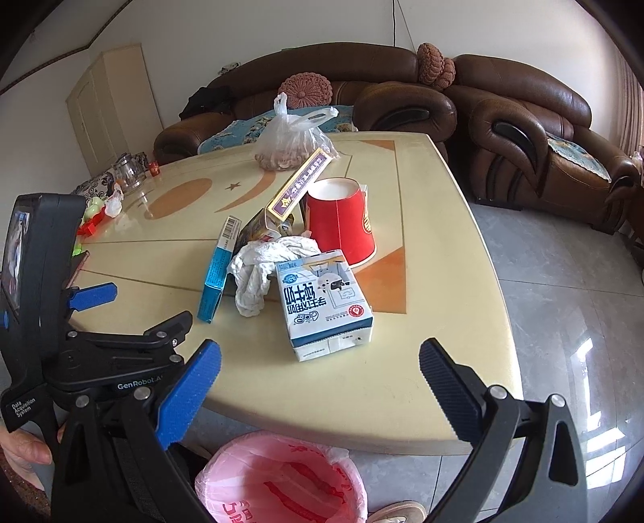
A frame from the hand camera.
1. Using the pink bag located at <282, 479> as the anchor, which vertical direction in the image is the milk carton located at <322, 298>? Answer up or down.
Up.
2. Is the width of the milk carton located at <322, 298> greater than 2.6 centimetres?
Yep.
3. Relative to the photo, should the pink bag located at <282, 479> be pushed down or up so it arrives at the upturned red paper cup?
Up.
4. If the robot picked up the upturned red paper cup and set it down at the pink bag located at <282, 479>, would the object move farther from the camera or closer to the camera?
Farther.
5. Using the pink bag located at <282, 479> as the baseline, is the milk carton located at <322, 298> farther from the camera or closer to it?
Closer.
